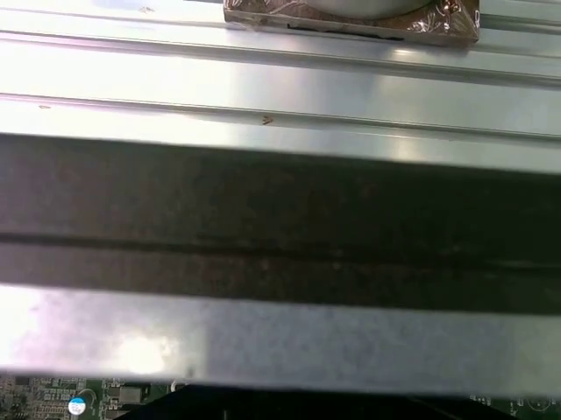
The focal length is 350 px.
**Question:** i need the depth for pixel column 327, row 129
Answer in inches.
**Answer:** 8.5 in

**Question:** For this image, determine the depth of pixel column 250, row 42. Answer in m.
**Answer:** 0.216 m

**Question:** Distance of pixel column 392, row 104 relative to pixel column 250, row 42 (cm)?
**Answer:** 9.7 cm

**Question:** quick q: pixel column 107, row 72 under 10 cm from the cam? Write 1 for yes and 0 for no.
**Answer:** 0

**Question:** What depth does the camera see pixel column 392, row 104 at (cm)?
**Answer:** 21.8 cm

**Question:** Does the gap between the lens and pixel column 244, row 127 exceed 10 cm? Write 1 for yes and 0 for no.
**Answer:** 1

